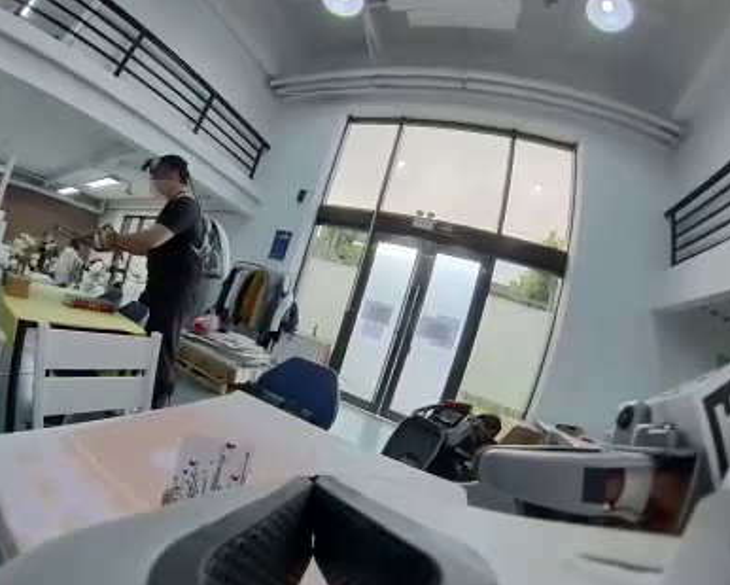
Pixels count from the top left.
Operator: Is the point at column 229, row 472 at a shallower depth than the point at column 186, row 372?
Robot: yes
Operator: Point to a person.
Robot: column 169, row 269
